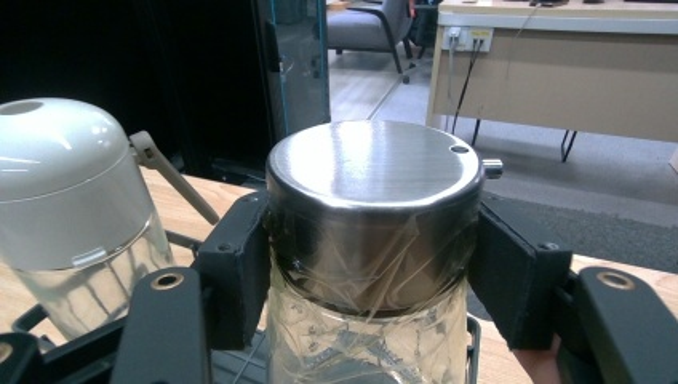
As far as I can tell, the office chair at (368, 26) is 9.4 feet from the camera.
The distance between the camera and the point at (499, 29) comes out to 3.9 feet.
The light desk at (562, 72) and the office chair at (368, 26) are 6.5 feet apart.
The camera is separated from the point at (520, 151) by 6.1 feet.
